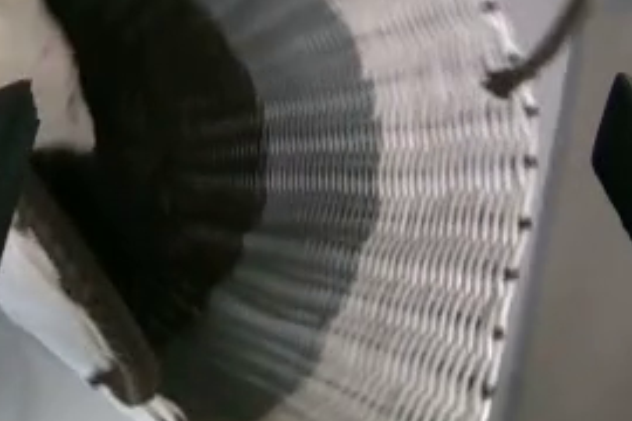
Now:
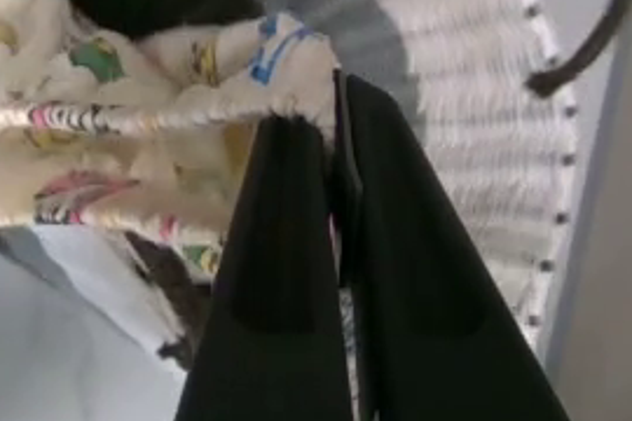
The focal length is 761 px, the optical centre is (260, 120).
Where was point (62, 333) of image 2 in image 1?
[1, 363]
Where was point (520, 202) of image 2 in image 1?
[481, 208]
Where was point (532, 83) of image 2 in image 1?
[490, 82]
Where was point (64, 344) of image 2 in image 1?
[4, 375]
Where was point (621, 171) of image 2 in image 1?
[579, 180]
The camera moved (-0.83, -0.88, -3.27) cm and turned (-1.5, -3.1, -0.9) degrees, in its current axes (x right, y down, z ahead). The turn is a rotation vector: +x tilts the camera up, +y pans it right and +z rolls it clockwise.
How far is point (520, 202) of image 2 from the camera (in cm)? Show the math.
Match in image 1: (481, 208)
Lens distortion: small
Corrected for the turn = (481, 208) rotated by (1.5, 3.1, 0.9) degrees = (524, 193)
Disparity in y = 193 - 202 = -9 px, too small to triangulate
Depth by eye ≈ 49.9 cm
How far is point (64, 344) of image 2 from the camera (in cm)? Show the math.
Match in image 1: (4, 375)
Lens distortion: small
Corrected for the turn = (4, 375) rotated by (1.5, 3.1, 0.9) degrees = (47, 345)
Disparity in x = 47 - 64 = -17 px
Pixels from centre = 47 - 260 = -213 px
Depth = (focal length * move right - pixels from centre * move ahead) / disparity = (761 * (-0.83) - (-213) * (-3.27)) / (-17) = (-631.63 - 696.51) / (-17) = -1328.14 / (-17) = 78.1 cm
